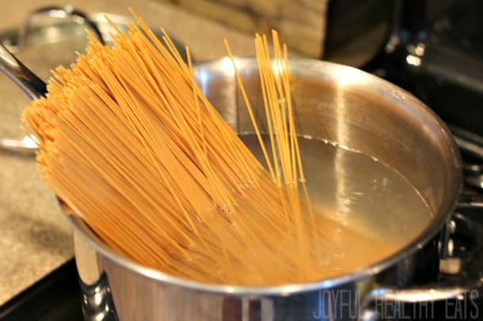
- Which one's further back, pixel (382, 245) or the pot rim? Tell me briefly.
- Pixel (382, 245) sits farther back.
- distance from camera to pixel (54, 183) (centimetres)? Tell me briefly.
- Its depth is about 69.4 centimetres.
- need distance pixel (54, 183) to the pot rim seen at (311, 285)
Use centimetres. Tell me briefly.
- The distance is about 18.9 centimetres.
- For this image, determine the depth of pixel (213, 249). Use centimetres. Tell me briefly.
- Estimated at 74.6 centimetres.
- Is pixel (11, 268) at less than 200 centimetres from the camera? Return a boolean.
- True
